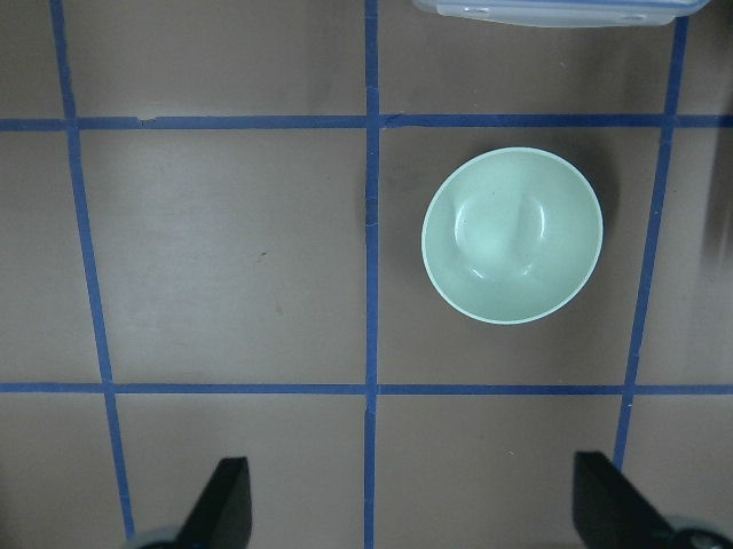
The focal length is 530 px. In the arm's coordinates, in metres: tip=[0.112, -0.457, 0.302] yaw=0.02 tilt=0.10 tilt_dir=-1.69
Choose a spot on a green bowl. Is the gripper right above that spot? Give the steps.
Green bowl: pixel (512, 228)
Where the gripper would land: (387, 267)
Error right in the image ≈ 0.104 m
Error up in the image ≈ 0.032 m
Image right, in the arm's axes = (cos(yaw), sin(yaw)) = (cos(0.02), sin(0.02)) = (1.000, 0.020)
Image up, in the arm's axes = (-sin(yaw), cos(yaw)) = (-0.020, 1.000)
Move = error right × image right + error up × image up = 0.104 × (1.000, 0.020) + 0.032 × (-0.020, 1.000) = (0.103, 0.034) m
Goal = tip + move = (0.112, -0.457) + (0.103, 0.034) = (0.215, -0.423) m
Distance to move = √(0.103² + 0.034²) = 0.108 m
Lined up (within 0.02 m)? 0.108 ≥ 0.02, so no
